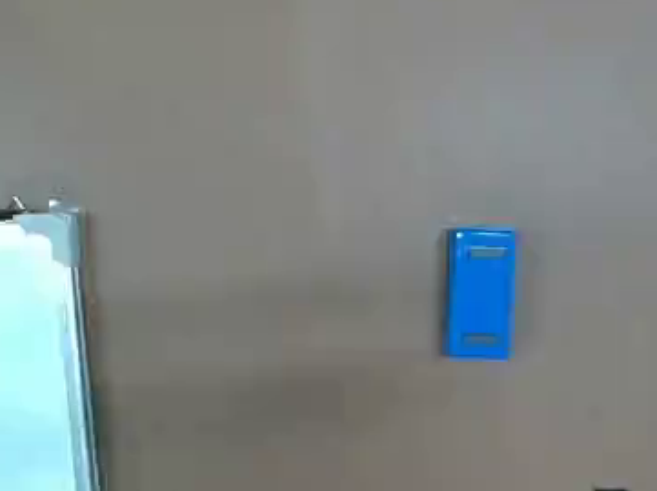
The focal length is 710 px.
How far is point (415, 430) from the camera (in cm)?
62.3
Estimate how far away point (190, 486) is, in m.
0.62
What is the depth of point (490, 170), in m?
0.61
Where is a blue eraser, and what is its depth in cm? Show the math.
Pixel: (483, 255)
Edges: (478, 359), (482, 230)
Span in pixels = sqrt((482 - 478)^2 + (359 - 230)^2) = 129 px
Physical span ≈ 10.7 cm
Distance from the camera = focal length * physical span / span in pixels = 710 * 10.7 / 129 = 58.9 cm
